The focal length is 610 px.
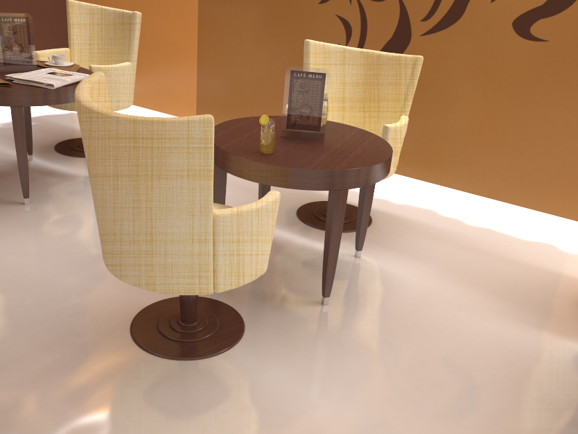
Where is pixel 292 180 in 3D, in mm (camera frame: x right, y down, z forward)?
(14, -152, 2569)

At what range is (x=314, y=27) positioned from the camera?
174 inches

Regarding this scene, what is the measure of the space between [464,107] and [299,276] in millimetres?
1751

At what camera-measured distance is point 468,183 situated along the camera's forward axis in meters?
4.15

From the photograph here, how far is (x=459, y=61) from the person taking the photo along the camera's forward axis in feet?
12.9

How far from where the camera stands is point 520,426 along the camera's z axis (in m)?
2.19

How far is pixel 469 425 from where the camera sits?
2.18 m

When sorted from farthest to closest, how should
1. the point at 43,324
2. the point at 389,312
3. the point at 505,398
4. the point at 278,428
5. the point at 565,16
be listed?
the point at 565,16
the point at 389,312
the point at 43,324
the point at 505,398
the point at 278,428

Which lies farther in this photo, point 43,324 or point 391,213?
point 391,213

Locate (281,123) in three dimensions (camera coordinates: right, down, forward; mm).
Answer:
(-37, -486, 3193)

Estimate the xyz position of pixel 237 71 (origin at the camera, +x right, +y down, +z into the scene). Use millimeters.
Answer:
(-405, -1144, 4883)

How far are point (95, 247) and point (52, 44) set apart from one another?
125 inches

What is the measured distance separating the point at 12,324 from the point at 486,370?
1952 millimetres

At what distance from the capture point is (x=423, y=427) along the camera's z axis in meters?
2.16

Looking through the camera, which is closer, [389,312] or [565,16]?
[389,312]

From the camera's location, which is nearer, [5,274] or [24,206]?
[5,274]

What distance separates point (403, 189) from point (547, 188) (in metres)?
0.99

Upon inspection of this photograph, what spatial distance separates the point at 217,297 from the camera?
286 centimetres

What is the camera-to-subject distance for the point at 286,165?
257 centimetres

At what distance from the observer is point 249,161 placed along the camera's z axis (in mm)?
2599

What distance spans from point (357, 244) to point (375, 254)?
0.15 meters

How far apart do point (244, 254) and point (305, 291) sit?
0.84 m

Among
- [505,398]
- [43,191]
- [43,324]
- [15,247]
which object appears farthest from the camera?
[43,191]
